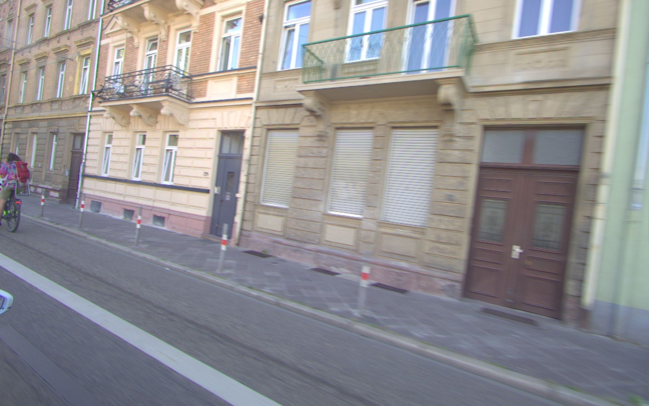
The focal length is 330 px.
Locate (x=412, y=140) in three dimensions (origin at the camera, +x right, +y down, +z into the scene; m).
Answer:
(1.94, -1.54, 7.53)

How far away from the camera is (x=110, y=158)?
13877 millimetres

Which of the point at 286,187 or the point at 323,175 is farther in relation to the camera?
the point at 286,187

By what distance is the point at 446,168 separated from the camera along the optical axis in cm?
683

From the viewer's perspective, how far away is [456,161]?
674 centimetres

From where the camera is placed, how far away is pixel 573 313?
565 centimetres

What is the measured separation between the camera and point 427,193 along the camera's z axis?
7.26 m

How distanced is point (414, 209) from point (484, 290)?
6.92 ft

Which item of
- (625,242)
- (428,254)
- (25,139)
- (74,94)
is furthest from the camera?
(25,139)

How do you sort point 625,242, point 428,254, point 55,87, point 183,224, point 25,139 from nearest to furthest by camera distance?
1. point 625,242
2. point 428,254
3. point 183,224
4. point 55,87
5. point 25,139

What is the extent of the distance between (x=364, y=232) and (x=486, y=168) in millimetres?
2869

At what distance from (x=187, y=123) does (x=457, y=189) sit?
9.01 meters

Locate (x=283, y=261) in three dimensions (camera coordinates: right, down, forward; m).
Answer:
(-1.06, 1.19, 8.33)

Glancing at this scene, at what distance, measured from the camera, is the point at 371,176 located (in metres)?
7.75

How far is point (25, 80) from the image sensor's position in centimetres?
2018

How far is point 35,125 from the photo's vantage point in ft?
60.2

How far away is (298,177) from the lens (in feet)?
28.9

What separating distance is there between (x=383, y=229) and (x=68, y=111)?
17102mm

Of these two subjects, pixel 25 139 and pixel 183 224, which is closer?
pixel 183 224

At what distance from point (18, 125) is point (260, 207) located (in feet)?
65.0

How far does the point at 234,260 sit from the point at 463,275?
16.5 ft

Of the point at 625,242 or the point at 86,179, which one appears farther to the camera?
the point at 86,179

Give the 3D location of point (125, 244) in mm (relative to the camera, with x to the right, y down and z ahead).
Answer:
(-4904, 760, 8165)
